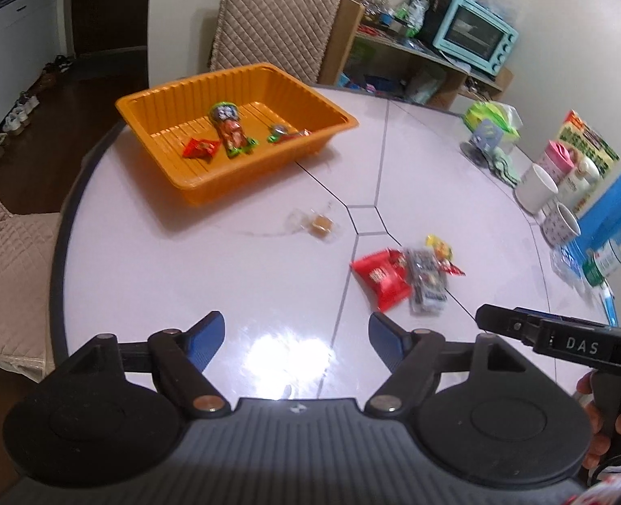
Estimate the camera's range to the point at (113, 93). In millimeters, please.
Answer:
1555mm.
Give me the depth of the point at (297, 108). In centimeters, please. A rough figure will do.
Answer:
44cm.
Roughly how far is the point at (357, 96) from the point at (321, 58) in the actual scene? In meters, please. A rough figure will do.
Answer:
0.60m.
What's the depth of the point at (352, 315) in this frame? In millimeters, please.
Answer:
305mm.
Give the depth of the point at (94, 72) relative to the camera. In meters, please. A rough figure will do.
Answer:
1.67m.
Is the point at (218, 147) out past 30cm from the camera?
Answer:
Yes.
